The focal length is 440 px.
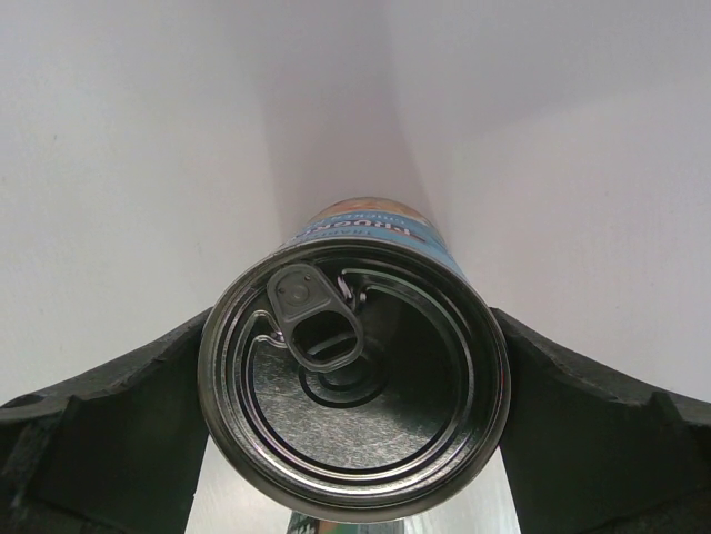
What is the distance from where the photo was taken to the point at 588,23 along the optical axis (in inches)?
7.56

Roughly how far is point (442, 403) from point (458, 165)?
127 millimetres

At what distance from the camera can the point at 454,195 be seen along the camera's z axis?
0.699 feet

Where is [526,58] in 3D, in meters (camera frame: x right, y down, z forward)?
(0.076, -0.095, 0.197)

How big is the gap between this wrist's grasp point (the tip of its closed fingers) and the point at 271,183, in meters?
0.10

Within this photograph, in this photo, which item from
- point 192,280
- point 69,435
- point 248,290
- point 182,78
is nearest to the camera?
point 69,435

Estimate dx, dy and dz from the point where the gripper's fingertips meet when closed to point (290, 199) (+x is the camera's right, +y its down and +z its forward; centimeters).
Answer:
(-3.2, -5.0, 6.8)

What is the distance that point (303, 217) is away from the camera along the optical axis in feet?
0.72

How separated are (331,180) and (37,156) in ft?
0.50

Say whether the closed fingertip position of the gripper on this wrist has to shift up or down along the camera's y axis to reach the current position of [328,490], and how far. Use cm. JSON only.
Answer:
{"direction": "down", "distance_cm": 4.8}

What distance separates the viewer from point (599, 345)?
0.746 ft

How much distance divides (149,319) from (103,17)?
0.15 m

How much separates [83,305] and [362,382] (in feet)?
0.63

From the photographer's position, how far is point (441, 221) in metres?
0.22

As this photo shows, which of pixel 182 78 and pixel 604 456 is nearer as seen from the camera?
pixel 604 456

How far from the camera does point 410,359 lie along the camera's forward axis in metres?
0.12

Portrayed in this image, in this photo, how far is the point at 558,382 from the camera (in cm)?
8.7

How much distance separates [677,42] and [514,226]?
105 mm

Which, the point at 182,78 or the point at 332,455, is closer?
the point at 332,455

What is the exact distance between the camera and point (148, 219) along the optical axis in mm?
224

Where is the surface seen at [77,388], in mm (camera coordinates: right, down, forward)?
(-53, 23, 81)

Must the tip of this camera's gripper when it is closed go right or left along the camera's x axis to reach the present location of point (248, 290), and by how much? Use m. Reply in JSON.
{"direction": "left", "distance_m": 0.028}

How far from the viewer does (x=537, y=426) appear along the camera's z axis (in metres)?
0.10

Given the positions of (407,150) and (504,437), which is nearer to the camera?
(504,437)

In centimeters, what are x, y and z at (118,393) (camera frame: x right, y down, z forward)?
(-4.5, 2.4, 8.0)

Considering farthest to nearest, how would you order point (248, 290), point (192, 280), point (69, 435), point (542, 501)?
point (192, 280), point (248, 290), point (542, 501), point (69, 435)

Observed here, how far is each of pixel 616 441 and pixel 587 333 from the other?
0.18 meters
